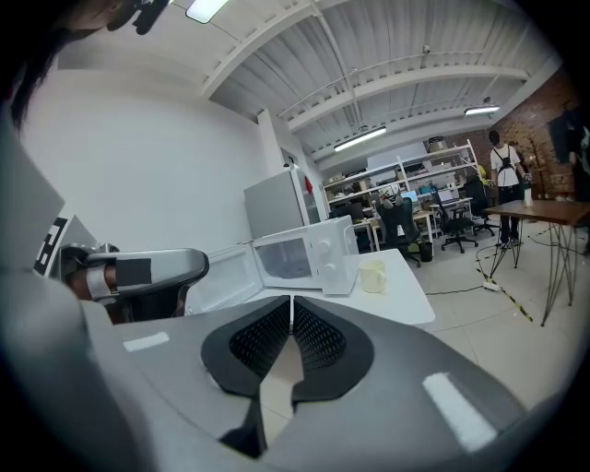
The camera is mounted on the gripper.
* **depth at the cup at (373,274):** 36 cm
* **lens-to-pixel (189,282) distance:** 9 cm
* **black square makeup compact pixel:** Not in view
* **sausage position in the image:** No sausage visible
